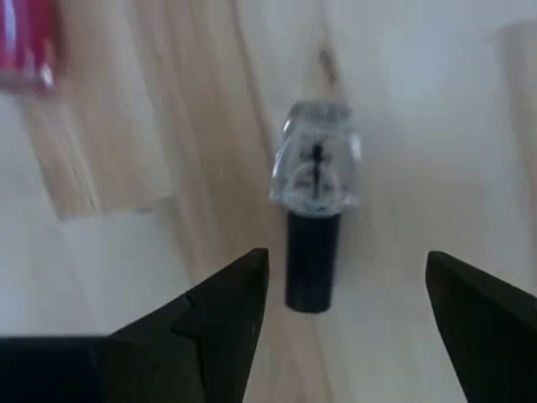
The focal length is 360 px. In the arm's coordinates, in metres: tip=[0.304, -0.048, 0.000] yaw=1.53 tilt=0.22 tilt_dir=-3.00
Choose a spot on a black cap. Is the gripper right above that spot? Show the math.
Black cap: pixel (311, 263)
Spot straight below the gripper: (345, 253)
Gap right in the image ≈ -0.010 m
Gap up in the image ≈ 0.001 m
Image right, in the arm's axes = (cos(yaw), sin(yaw)) = (cos(1.53), sin(1.53)) = (0.041, 0.999)
Image up, in the arm's axes = (-sin(yaw), cos(yaw)) = (-0.999, 0.041)
Move = gap right × image right + gap up × image up = -0.010 × (0.041, 0.999) + 0.001 × (-0.999, 0.041) = (-0.001, -0.010) m
New position = tip + move = (0.304, -0.048) + (-0.001, -0.010) = (0.303, -0.058) m
Length of the move = √((-0.001)² + (-0.010)²) = 0.010 m
Lined up (within 0.02 m)? 0.010 < 0.02, so yes
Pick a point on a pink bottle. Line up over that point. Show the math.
Pink bottle: pixel (12, 40)
Spot straight below the gripper: (345, 253)
Gap right in the image ≈ -0.096 m
Gap up in the image ≈ 0.065 m
Image right, in the arm's axes = (cos(yaw), sin(yaw)) = (cos(1.53), sin(1.53)) = (0.041, 0.999)
Image up, in the arm's axes = (-sin(yaw), cos(yaw)) = (-0.999, 0.041)
Move = gap right × image right + gap up × image up = -0.096 × (0.041, 0.999) + 0.065 × (-0.999, 0.041) = (-0.069, -0.093) m
New position = tip + move = (0.304, -0.048) + (-0.069, -0.093) = (0.235, -0.141) m
Length of the move = √((-0.069)² + (-0.093)²) = 0.116 m
Already lined up (within 0.02 m)? 0.116 ≥ 0.02, so no
